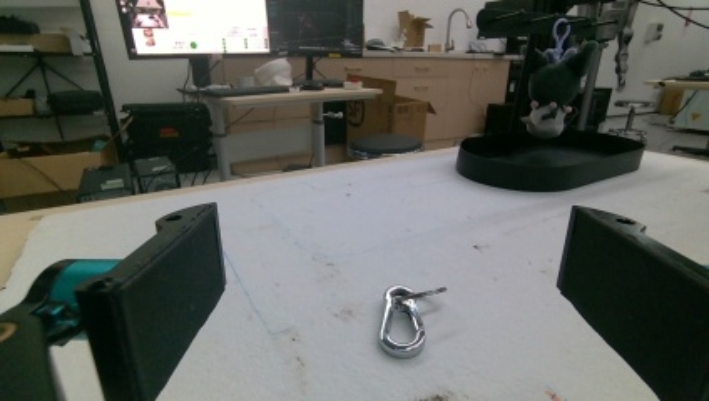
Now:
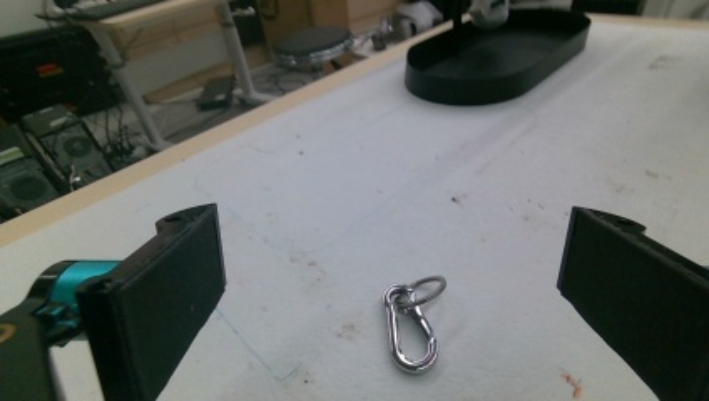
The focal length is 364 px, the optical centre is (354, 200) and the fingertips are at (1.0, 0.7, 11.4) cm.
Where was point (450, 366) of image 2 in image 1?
[433, 360]
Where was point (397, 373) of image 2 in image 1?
[379, 352]
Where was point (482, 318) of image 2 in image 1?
[476, 332]
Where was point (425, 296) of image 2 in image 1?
[426, 307]
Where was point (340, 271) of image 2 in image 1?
[353, 274]
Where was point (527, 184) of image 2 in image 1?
[551, 249]
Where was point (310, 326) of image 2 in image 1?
[312, 304]
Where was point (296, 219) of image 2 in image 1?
[328, 234]
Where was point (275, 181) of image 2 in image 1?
[319, 207]
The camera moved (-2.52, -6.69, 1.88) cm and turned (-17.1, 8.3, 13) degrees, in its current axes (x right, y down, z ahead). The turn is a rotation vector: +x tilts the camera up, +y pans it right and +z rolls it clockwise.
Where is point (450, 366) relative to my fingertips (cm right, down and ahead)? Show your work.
Same point in image 1: (433, 360)
Lens distortion: small
With the camera's turn undone = (433, 360) rotated by (17.1, -8.3, -13) degrees = (394, 227)
Shift in y = 227 - 366 = -139 px
Pixels from centre = 227 - 200 = 27 px
Depth = (focal length * move down - pixels from centre * move ahead) / shift = (364 * (-6.69) - 27 * 1.88) / (-139) = (-2435.16 - 50.76) / (-139) = -2485.92 / (-139) = 17.9 cm
Right of the camera = (x - centre x) * depth / focal length = (450 - 354) * 17.9 / 364 = 4.7 cm
Down from the camera = (y - centre y) * depth / focal length = (366 - 200) * 17.9 / 364 = 8.2 cm
Offset = (right, down, depth) - fingertips = (4.7, 8.2, 17.9) - (1.0, 0.7, 11.4) = (3.7, 7.5, 6.5) cm
Between the fingers? no
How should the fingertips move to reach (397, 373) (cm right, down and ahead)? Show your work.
Same point in image 1: (379, 352)
Lens distortion: small
With the camera's turn undone = (379, 352) rotated by (17.1, -8.3, -13) degrees = (346, 233)
Shift in y = 233 - 373 = -140 px
Pixels from centre = 233 - 200 = 33 px
Depth = (focal length * move down - pixels from centre * move ahead) / shift = (364 * (-6.69) - 33 * 1.88) / (-140) = (-2435.16 - 62.04) / (-140) = -2497.2 / (-140) = 17.8 cm
Right of the camera = (x - centre x) * depth / focal length = (397 - 354) * 17.8 / 364 = 2.1 cm
Down from the camera = (y - centre y) * depth / focal length = (373 - 200) * 17.8 / 364 = 8.5 cm
Offset = (right, down, depth) - fingertips = (2.1, 8.5, 17.8) - (1.0, 0.7, 11.4) = (1.1, 7.8, 6.4) cm
Between the fingers? no
